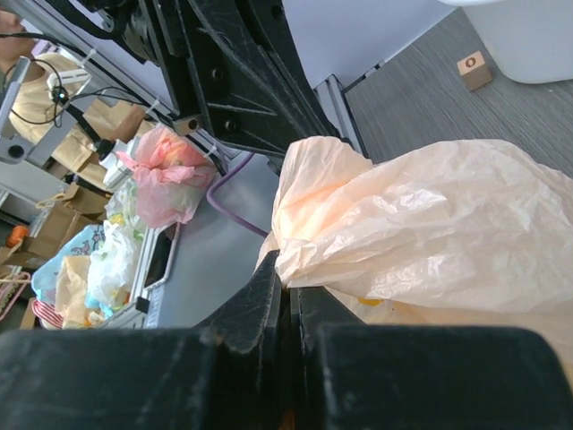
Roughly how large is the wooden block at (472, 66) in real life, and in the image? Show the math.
Physical size ≈ 4.2 cm
Edges: (467, 56), (482, 86)
Size in pixels = √((482 - 467)² + (86 - 56)²) = 34 px
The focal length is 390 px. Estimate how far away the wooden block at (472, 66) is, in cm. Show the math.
Depth = focal length × physical size / size in pixels = 390 × 4.2 / 34 = 48.2 cm
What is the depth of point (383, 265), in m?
0.106
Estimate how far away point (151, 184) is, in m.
0.801
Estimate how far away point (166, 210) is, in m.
0.809
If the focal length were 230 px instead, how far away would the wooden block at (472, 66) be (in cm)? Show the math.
Depth = focal length × physical size / size in pixels = 230 × 4.2 / 34 = 28.4 cm
